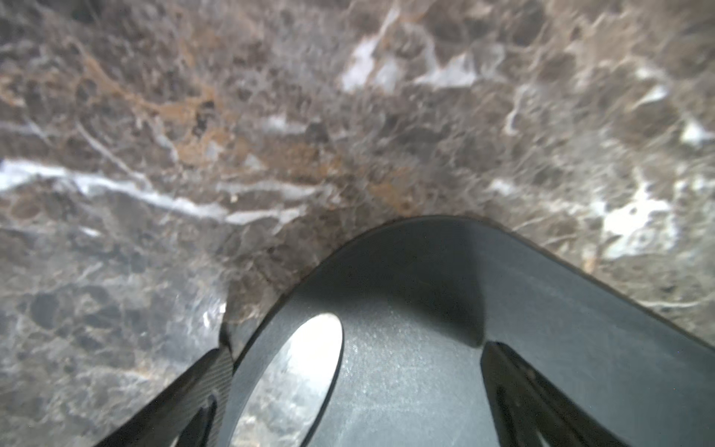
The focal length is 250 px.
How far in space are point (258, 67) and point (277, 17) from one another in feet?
0.048

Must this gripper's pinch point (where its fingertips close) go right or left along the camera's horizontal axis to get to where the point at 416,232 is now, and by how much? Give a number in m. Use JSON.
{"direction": "right", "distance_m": 0.023}

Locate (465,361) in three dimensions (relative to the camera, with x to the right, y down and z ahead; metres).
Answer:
(0.046, 0.055, 0.102)

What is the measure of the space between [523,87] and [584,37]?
0.024 m

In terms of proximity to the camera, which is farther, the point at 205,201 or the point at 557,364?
the point at 557,364

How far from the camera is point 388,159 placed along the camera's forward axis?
87 mm

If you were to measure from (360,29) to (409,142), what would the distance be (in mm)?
36

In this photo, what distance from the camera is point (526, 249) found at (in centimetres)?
9.4

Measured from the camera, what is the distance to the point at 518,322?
0.100 meters

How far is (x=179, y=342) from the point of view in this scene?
0.094 m

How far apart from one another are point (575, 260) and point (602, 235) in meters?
0.014

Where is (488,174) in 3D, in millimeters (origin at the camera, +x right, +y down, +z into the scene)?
(49, -15, 90)

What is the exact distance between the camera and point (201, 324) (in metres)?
0.093

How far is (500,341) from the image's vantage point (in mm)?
101

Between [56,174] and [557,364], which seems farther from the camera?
[557,364]

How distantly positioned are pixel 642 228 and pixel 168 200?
179 millimetres

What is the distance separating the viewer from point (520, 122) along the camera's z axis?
87mm

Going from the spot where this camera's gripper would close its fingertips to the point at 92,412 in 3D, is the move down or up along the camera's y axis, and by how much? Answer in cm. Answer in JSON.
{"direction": "down", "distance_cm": 2.1}

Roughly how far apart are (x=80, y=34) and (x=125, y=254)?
64mm

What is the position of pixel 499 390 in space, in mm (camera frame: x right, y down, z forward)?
(51, 56, 87)

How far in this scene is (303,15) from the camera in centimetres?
7.6

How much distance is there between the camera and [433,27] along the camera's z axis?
0.259 feet

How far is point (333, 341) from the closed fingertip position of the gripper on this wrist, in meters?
0.010

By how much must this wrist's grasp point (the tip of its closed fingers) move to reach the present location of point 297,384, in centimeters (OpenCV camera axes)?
(-2.3, 1.2, 0.5)
